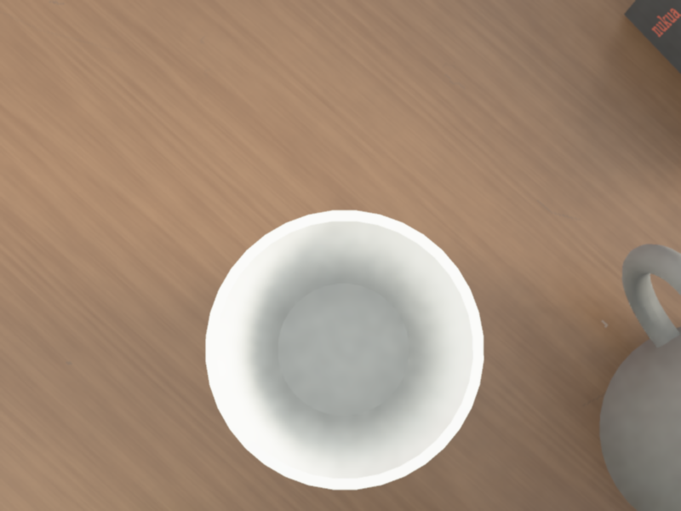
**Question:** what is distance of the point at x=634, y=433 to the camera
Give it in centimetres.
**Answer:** 37.6

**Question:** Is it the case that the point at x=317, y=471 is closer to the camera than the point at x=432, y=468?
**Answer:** yes

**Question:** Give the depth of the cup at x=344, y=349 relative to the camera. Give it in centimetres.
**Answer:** 42.5

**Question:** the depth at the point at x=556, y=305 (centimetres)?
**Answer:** 43.0

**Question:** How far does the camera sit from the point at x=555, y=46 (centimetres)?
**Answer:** 43.9

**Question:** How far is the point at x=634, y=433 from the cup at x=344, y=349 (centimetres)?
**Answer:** 11.4

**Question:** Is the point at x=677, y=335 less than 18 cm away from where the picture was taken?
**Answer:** no

